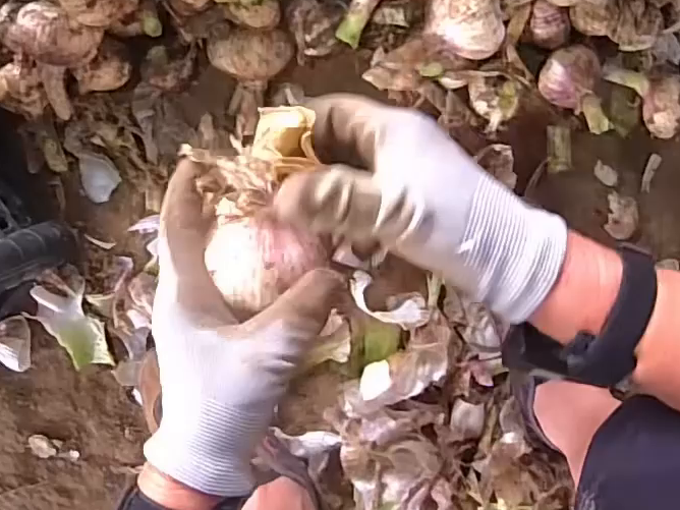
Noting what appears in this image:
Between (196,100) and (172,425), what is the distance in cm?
27.4

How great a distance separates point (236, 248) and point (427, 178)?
0.307 ft

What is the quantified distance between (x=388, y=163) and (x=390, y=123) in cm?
1.9

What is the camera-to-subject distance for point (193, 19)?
398 mm

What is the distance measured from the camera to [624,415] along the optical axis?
32.3 centimetres

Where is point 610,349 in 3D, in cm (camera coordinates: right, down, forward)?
(12.8, 4.6, 27.4)

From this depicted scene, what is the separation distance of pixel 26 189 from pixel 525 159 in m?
0.408

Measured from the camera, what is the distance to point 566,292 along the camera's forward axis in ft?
0.889

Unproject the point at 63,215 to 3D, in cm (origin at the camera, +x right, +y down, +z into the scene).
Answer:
(-22.7, -3.1, 48.1)

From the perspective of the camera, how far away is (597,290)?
10.54 inches

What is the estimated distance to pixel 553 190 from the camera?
0.503m

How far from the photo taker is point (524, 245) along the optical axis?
26.8 centimetres

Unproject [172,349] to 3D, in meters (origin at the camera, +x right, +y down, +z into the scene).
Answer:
(-0.077, 0.045, 0.283)

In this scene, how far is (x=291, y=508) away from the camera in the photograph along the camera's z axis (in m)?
0.455

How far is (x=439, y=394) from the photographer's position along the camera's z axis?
527 mm

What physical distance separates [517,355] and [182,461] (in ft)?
0.602

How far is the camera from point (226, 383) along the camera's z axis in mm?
277
